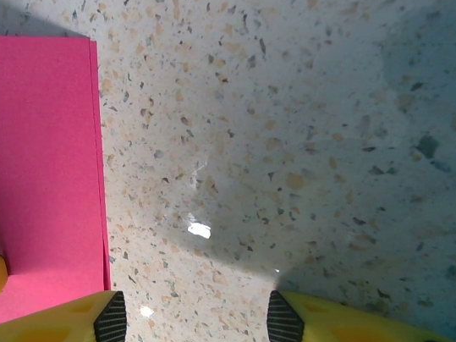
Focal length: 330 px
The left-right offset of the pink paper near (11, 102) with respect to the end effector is 71 mm to the left.
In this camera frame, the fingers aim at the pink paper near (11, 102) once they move up.
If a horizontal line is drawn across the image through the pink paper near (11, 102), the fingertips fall below it.
